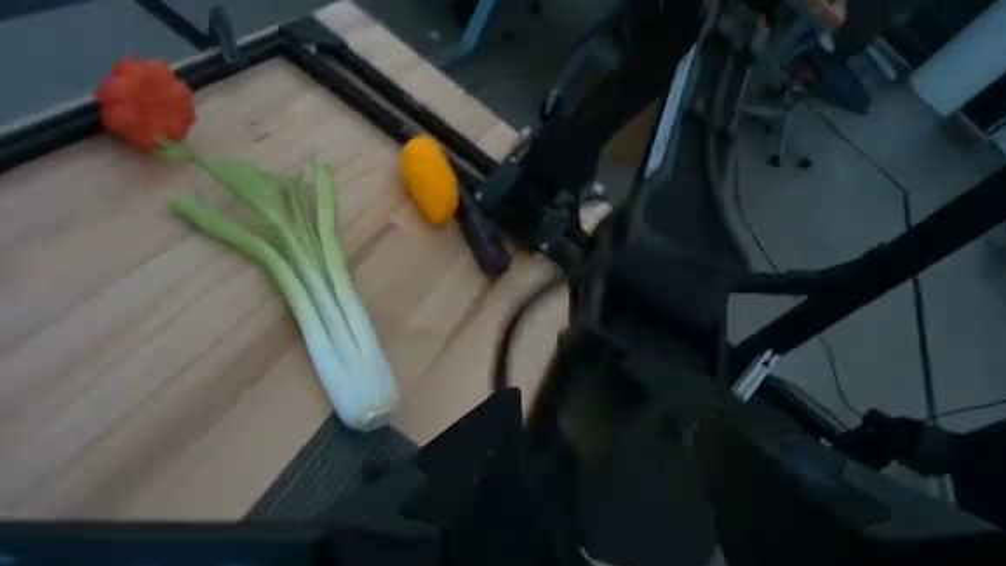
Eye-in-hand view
* **distance camera to the small yellow oval fruit @ (x=427, y=168):** 26.6 in
* **3D distance between the orange pepper @ (x=145, y=98) and the small yellow oval fruit @ (x=427, y=168):** 10.9 in
* **the small yellow oval fruit @ (x=427, y=168) physical width:** 2.3 in
* **the orange pepper @ (x=145, y=98) depth from viewpoint:** 20.2 in
